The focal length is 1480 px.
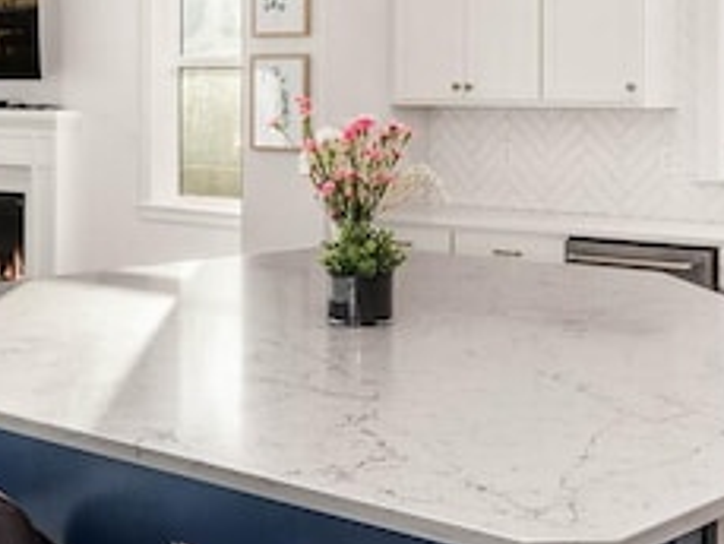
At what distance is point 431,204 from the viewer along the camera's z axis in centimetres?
640

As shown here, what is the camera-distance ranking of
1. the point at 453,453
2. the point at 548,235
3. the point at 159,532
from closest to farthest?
the point at 453,453 < the point at 159,532 < the point at 548,235

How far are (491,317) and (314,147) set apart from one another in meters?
0.56

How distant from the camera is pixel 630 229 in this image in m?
5.77

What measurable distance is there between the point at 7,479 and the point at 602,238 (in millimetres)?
3401

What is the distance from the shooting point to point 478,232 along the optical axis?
19.7ft

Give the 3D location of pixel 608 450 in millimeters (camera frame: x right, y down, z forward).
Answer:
(333, 243, 2084)

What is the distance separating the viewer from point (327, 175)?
10.8ft

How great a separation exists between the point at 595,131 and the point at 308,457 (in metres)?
4.49

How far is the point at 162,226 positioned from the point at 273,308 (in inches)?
183

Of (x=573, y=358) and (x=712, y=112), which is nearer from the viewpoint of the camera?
(x=573, y=358)

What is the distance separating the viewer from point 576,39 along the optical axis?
237 inches

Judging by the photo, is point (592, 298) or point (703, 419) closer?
point (703, 419)

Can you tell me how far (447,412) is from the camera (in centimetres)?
232

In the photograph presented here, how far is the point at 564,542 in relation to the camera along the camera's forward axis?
1.66 metres

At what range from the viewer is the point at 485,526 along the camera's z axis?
171 centimetres

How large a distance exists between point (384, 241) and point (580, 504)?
60.0 inches

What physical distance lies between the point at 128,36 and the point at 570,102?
299 cm

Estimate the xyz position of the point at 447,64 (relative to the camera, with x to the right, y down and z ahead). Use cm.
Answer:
(36, -89, 637)

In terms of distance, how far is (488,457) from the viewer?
80.1 inches

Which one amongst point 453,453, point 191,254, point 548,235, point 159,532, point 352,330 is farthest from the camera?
point 191,254

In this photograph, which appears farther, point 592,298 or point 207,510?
point 592,298

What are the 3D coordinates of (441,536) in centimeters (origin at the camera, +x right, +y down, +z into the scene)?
(9, 30, 174)
